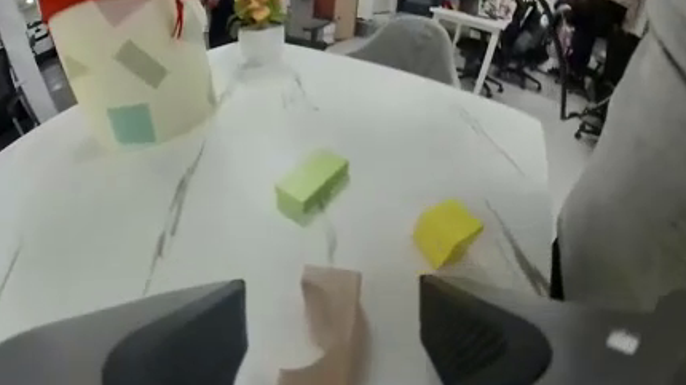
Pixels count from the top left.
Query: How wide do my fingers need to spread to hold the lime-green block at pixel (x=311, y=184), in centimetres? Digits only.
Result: 3.8
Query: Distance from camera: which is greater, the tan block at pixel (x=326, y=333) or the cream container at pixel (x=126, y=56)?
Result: cream container
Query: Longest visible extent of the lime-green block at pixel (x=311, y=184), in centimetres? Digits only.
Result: 6.8
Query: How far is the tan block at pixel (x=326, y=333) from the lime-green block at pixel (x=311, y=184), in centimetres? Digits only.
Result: 10.4
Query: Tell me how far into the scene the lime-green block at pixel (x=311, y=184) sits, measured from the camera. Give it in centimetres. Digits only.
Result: 18.3
